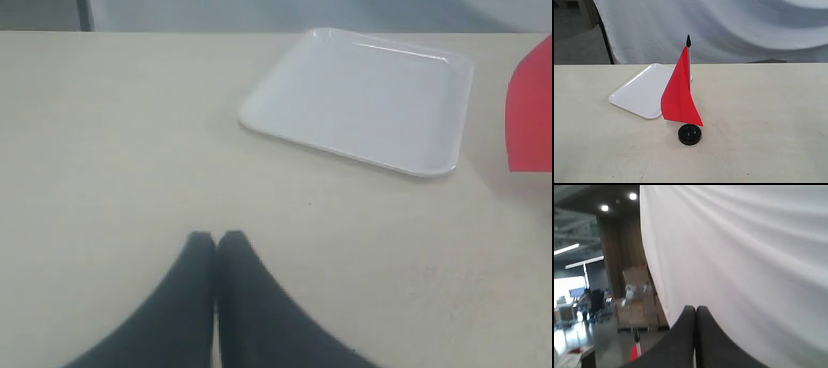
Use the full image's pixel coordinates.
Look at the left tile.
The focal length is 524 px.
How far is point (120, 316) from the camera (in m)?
0.32
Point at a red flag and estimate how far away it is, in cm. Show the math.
Pixel: (540, 116)
Edge pixels: (534, 48), (534, 171)
Size in pixels = 171 - 48 = 123 px
Real size: about 9.1 cm
Distance = focal length * real size / size in pixels = 524 * 9.1 / 123 = 38.8 cm
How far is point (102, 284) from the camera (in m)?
0.34
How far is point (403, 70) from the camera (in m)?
0.58
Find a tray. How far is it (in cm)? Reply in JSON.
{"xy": [360, 99], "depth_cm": 53.1}
